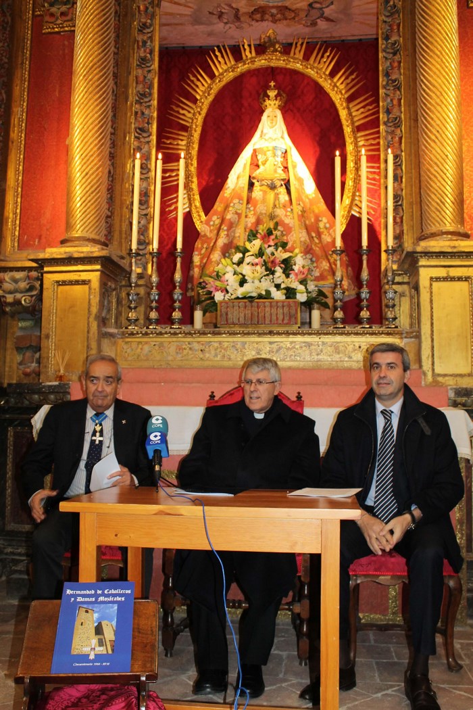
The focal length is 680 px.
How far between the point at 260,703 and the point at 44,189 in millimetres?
4057

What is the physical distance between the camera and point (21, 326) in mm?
5043

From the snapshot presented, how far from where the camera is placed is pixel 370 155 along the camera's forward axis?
19.6 feet

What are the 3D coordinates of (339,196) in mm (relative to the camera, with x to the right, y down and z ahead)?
(673, -1035, 4422)

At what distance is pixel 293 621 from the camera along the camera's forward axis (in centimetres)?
330

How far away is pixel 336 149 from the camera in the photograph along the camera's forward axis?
6090 millimetres

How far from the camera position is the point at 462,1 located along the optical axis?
5.13 meters

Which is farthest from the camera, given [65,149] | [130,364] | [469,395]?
[65,149]

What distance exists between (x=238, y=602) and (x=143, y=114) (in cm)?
392

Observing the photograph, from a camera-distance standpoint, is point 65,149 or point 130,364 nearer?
point 130,364

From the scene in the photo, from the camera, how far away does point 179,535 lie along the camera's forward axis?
212 cm

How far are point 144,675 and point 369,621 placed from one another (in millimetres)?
1821

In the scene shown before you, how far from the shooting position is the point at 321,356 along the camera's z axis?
165 inches

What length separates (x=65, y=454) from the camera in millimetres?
3189

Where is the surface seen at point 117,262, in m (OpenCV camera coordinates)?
(-0.82, -0.63, 4.66)

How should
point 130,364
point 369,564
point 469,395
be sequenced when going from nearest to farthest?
point 369,564
point 469,395
point 130,364

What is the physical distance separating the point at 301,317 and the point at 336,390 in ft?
4.31

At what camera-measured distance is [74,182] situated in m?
4.81

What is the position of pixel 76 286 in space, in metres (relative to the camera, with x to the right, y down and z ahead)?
(-1.06, -0.45, 4.46)

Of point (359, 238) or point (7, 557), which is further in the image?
point (359, 238)

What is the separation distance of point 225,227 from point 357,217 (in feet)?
4.08

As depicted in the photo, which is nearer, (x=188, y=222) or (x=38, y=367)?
(x=38, y=367)

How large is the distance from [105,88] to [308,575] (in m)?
3.77
